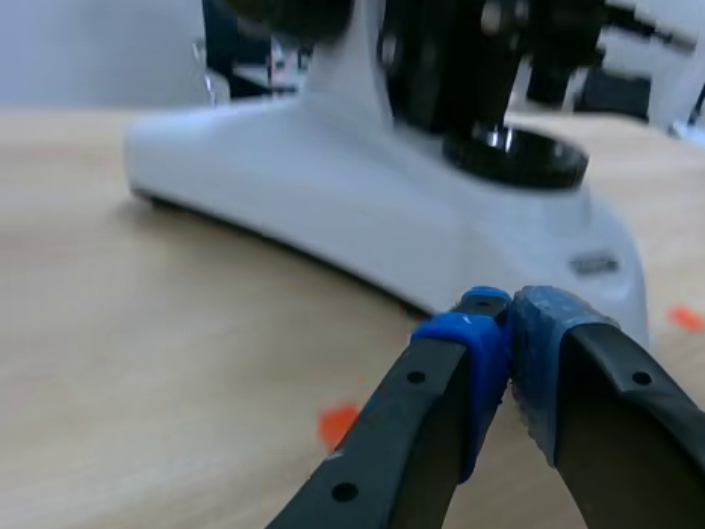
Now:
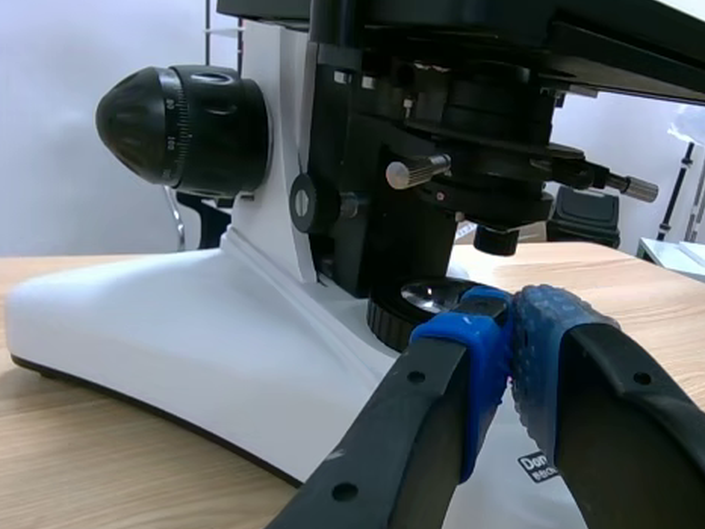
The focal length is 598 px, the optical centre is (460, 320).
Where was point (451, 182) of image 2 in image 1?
[525, 30]
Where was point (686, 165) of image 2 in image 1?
out of view
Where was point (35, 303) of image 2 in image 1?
[151, 139]
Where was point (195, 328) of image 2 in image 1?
[294, 162]
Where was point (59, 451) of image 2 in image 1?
[186, 261]
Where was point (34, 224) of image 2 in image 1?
[66, 87]
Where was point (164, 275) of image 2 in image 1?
[258, 118]
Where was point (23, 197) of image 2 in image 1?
[54, 58]
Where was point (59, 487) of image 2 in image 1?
[195, 285]
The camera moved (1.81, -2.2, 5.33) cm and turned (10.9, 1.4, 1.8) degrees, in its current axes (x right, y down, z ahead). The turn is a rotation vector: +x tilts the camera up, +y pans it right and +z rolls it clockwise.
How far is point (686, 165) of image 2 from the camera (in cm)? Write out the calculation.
In image 1: out of view, so can't triangulate
Depth by eye ≈ 279.8 cm
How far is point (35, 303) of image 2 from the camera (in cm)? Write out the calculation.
In image 1: (151, 139)
Lens distortion: small
Without the rotation = (151, 139) rotated by (-10.9, -1.4, -1.8) degrees = (140, 266)
Parallax in x = 140 - 35 = 105 px
Pixels from centre = 140 - 460 = -320 px
Depth = (focal length * move right - pixels from centre * move ahead) / parallax = (598 * 1.81 - (-320) * 5.33) / 105 = (1082.38 - (-1705.6)) / 105 = 2787.98 / 105 = 26.6 cm
